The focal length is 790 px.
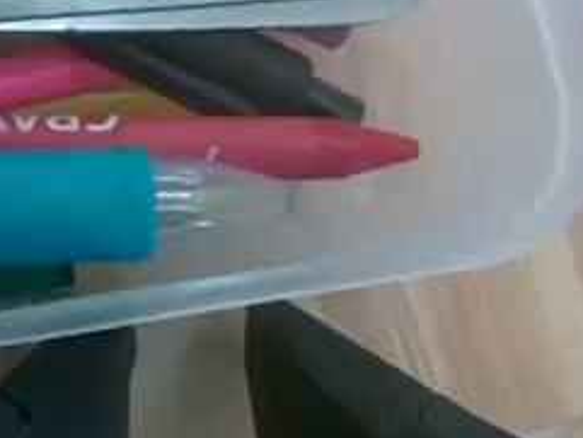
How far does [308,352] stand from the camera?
0.290 feet

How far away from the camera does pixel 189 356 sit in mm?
98

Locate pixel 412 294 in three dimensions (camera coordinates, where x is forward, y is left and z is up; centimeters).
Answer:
(10.9, -1.5, -1.0)

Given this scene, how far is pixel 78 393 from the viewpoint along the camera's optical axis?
0.072m

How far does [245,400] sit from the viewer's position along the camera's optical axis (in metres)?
0.100

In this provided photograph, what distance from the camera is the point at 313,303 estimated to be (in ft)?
0.339

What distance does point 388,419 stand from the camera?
74 millimetres

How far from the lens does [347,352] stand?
0.089 metres

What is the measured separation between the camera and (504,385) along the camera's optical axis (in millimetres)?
115

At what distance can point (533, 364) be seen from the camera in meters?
0.117
